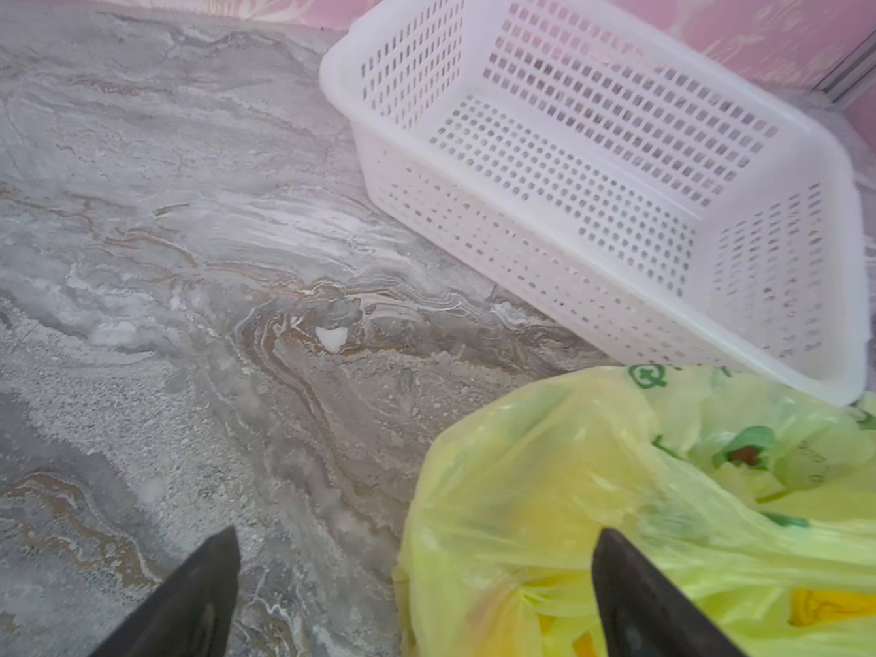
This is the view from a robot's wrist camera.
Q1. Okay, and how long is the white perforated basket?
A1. Maybe 0.354 m.

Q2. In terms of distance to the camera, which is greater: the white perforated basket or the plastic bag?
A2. The white perforated basket is deeper.

